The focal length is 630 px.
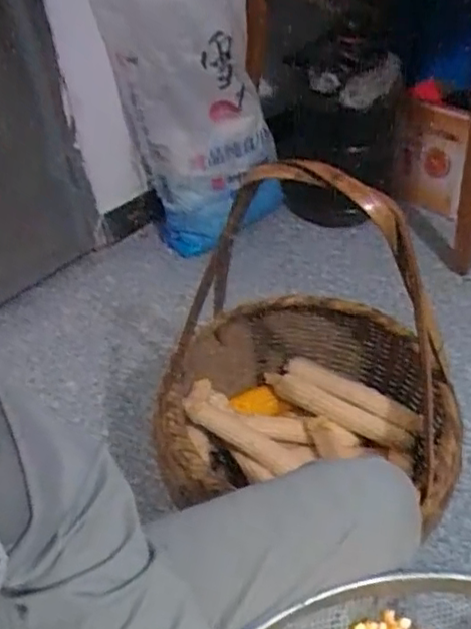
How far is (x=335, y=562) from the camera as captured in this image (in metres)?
0.480

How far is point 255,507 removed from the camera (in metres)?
0.491

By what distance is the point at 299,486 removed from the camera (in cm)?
49.8

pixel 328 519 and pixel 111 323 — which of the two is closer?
pixel 328 519

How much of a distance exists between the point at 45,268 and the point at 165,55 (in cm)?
52.6

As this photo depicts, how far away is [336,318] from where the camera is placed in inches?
36.27

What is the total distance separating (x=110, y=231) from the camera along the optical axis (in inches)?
55.40

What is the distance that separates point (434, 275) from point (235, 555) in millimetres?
1009

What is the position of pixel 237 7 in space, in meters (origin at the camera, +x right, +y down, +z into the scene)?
(0.004, -0.519, 1.086)

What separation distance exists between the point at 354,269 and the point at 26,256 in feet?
2.293

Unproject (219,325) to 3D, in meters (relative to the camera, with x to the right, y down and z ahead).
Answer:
(-0.023, 0.015, 0.893)

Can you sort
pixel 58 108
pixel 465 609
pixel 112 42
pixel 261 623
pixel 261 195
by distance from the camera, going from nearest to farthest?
1. pixel 261 623
2. pixel 465 609
3. pixel 112 42
4. pixel 58 108
5. pixel 261 195

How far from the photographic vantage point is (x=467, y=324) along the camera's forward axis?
1.277 m

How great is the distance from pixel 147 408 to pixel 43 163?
54.7cm

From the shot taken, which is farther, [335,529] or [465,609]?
[465,609]

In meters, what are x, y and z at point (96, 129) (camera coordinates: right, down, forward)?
(-0.278, -0.371, 1.281)

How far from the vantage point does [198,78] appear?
1.121m

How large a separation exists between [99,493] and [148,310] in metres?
0.873

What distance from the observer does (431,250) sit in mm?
1412

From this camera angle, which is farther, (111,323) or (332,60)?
(111,323)

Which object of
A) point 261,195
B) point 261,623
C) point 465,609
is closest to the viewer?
point 261,623

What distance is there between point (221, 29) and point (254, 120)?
0.700 feet

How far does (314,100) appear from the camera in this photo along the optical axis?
137.4 cm
